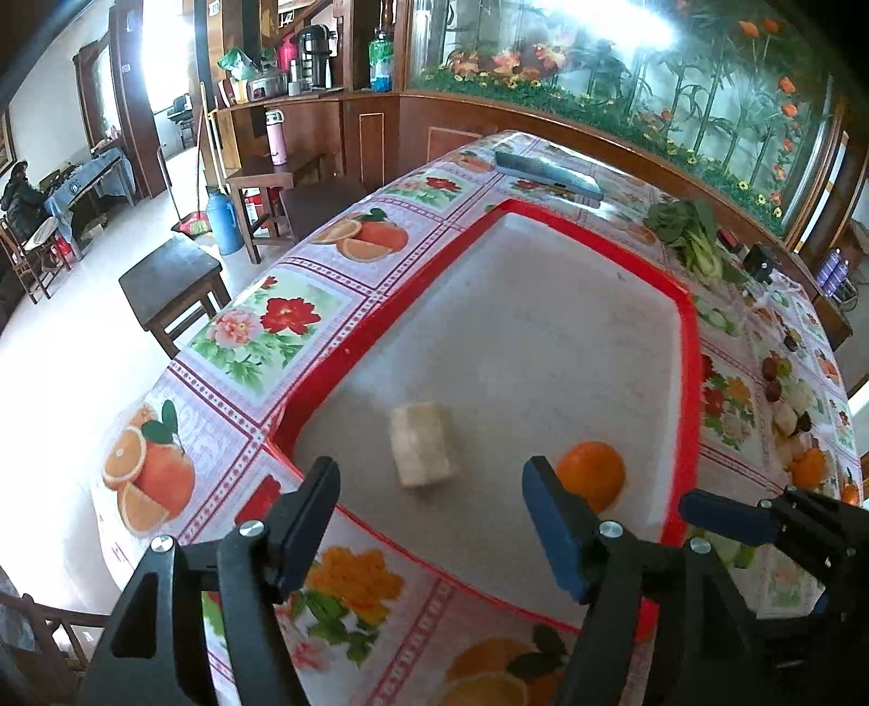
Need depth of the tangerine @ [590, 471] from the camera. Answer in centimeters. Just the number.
13.5

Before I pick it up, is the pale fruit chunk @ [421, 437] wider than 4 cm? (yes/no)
No

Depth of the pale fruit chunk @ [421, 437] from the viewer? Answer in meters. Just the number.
0.143

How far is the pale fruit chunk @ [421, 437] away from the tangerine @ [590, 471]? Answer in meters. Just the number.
0.079

